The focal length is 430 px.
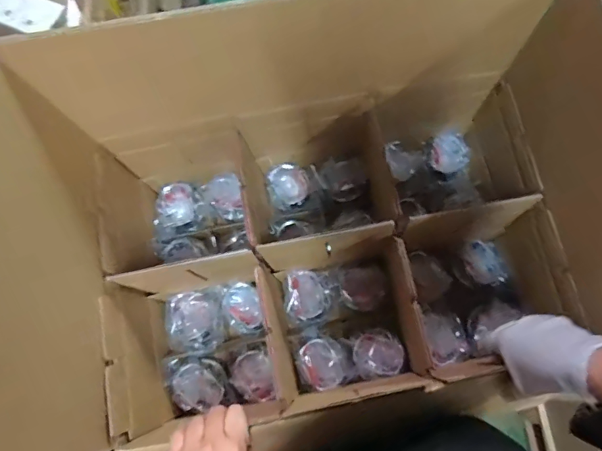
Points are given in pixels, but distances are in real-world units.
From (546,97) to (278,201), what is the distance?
0.401 meters

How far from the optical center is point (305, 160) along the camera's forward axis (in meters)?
0.693

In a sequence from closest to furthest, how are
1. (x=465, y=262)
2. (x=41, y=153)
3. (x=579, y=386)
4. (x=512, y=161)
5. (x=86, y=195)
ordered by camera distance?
(x=579, y=386) → (x=41, y=153) → (x=86, y=195) → (x=512, y=161) → (x=465, y=262)

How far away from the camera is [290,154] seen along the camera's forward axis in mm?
684

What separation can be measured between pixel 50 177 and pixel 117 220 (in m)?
0.125

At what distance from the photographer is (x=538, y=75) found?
472 millimetres

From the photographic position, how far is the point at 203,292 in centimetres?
64.2

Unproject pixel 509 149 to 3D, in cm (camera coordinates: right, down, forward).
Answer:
(28.7, -10.4, 57.1)

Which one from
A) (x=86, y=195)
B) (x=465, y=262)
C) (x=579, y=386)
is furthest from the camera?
(x=465, y=262)

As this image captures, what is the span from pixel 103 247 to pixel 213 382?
0.240m

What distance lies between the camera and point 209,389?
600 millimetres

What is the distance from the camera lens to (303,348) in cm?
60.9

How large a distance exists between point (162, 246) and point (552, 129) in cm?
54.9

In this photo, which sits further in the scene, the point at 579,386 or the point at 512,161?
the point at 512,161

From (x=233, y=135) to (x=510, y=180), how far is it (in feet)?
1.258

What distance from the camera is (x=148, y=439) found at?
549 millimetres

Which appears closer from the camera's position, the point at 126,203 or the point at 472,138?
the point at 126,203

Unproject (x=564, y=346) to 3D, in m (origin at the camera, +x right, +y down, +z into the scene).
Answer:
(0.268, 0.123, 0.414)

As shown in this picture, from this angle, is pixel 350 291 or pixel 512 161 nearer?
pixel 512 161

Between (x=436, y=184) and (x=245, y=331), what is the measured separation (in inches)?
15.57

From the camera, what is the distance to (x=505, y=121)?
57.0 centimetres

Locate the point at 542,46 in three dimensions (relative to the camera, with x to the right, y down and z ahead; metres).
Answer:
(0.264, -0.194, 0.454)

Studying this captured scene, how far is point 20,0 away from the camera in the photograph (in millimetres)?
648
